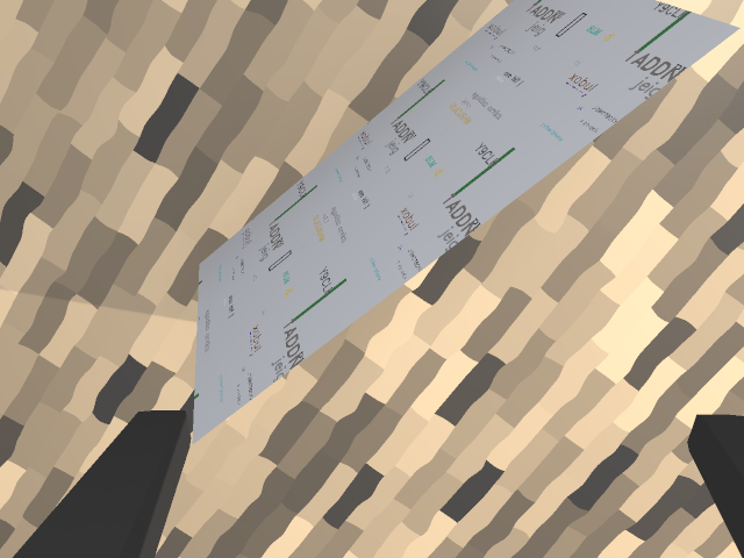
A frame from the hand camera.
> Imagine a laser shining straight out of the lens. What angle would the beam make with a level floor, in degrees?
74
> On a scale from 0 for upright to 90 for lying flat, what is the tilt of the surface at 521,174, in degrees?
23
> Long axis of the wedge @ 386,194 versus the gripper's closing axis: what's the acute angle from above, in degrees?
39
